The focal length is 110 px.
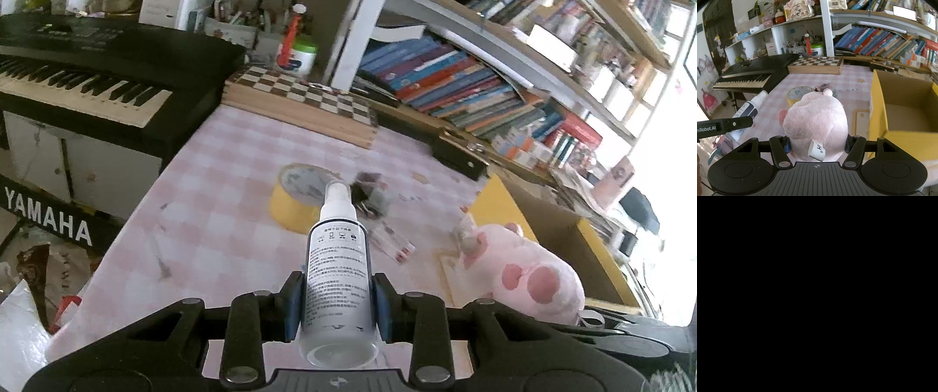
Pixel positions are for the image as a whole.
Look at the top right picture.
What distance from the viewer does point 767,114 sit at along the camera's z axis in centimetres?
37.4

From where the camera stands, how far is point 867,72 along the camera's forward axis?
52.8 cm

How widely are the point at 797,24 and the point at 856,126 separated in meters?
0.94

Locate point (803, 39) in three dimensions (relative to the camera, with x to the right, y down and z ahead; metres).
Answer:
(-0.118, -0.515, 0.785)

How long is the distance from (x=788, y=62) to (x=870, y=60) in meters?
0.49

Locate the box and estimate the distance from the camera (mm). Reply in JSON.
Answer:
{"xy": [907, 105], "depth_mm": 305}

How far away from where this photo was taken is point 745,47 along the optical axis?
0.81 meters

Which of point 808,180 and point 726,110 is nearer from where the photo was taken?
point 808,180

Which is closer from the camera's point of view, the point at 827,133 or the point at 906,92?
the point at 827,133

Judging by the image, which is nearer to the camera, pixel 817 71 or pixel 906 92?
pixel 906 92

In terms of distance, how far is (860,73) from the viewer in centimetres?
52.4

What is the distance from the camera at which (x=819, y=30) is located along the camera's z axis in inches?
29.82

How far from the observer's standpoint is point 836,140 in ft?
0.30

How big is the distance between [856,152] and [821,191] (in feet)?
0.13

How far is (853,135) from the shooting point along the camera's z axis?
27.3cm

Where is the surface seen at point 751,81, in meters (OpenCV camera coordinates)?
(-0.410, -0.140, 0.596)

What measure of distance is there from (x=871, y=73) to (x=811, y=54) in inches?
15.41

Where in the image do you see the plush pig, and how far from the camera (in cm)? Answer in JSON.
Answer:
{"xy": [816, 120], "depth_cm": 9.1}

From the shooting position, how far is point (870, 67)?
1.697 feet
